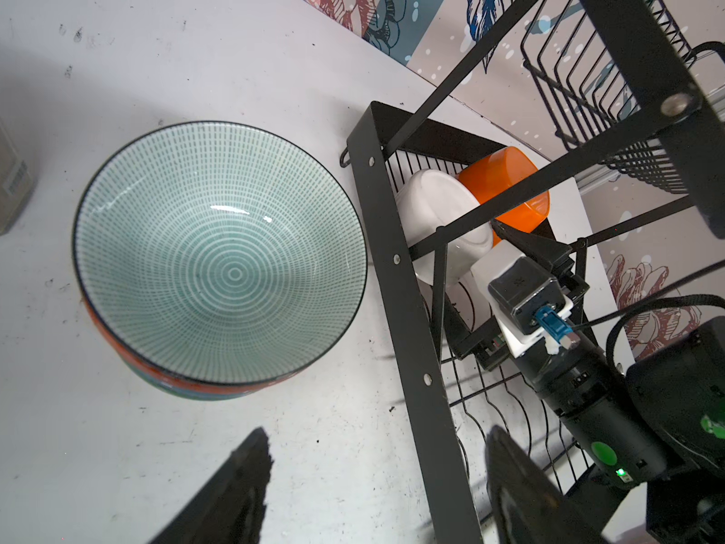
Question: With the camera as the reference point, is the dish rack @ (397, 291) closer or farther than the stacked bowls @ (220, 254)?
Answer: farther

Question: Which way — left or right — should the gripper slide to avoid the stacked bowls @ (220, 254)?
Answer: right

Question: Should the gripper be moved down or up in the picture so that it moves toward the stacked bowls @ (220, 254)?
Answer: up

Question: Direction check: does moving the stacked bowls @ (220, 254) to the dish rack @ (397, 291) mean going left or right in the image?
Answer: right

